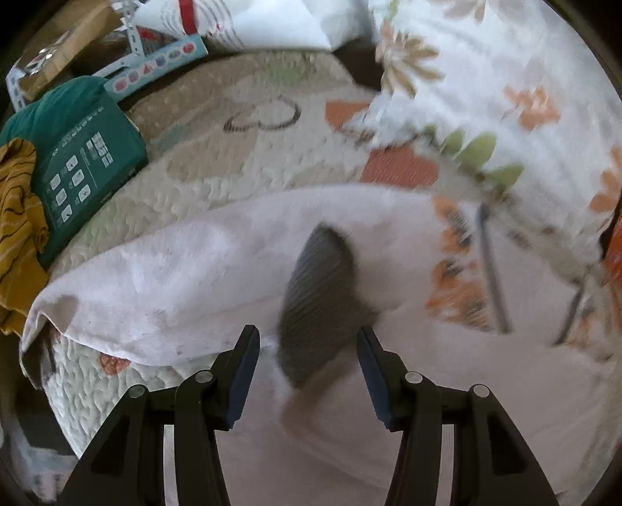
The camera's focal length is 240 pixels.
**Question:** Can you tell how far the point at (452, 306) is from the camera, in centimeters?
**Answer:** 15.5 centimeters

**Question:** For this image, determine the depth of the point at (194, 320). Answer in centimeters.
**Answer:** 14.8 centimeters

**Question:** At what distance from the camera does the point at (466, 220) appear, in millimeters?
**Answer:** 193 millimeters

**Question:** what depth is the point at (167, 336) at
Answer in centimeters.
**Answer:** 13.9 centimeters

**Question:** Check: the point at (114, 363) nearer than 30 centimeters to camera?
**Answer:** yes

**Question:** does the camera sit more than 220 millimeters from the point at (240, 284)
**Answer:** no

